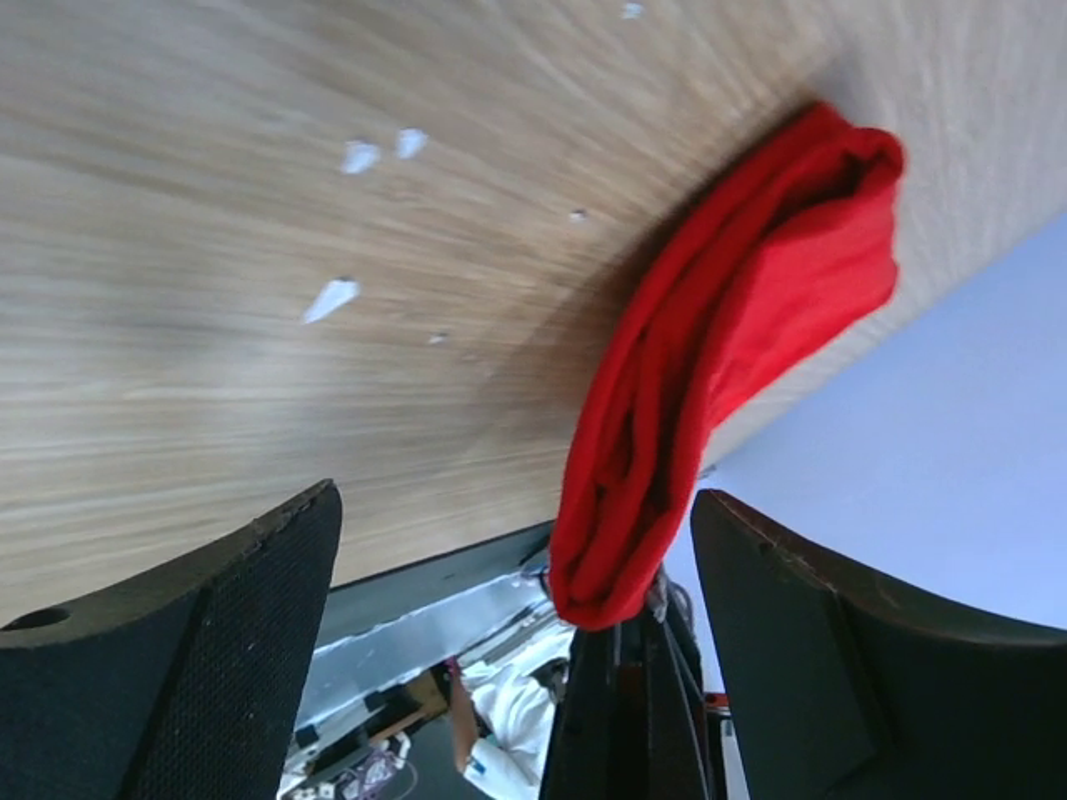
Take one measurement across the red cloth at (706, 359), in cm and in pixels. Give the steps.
Actual span ≈ 16.8 cm
Opposite edges: (551, 553), (888, 134)
Apparent span = √((888 − 551)² + (553 − 134)²) = 538 px
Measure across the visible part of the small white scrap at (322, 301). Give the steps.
Actual span ≈ 1.4 cm
Opposite edges: (304, 313), (355, 281)
Apparent span = √((355 − 304)² + (313 − 281)²) = 60 px
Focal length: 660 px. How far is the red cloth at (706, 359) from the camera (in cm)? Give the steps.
Distance = focal length × actual span ÷ apparent span = 660 × 16.8 ÷ 538 = 20.6 cm
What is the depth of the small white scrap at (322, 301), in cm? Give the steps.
Distance = focal length × actual span ÷ apparent span = 660 × 1.4 ÷ 60 = 15.4 cm
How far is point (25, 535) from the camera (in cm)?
16.9
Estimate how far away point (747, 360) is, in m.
0.295
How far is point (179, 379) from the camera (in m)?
0.149
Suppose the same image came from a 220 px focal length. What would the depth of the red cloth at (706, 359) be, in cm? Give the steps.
Distance = focal length × actual span ÷ apparent span = 220 × 16.8 ÷ 538 = 6.9 cm
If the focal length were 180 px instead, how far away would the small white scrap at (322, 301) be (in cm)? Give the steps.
Distance = focal length × actual span ÷ apparent span = 180 × 1.4 ÷ 60 = 4.2 cm
